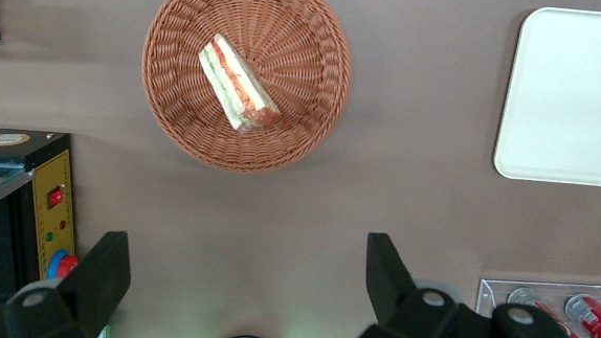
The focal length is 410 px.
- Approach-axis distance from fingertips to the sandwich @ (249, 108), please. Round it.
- About 35 cm.
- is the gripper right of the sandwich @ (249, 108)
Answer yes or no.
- yes
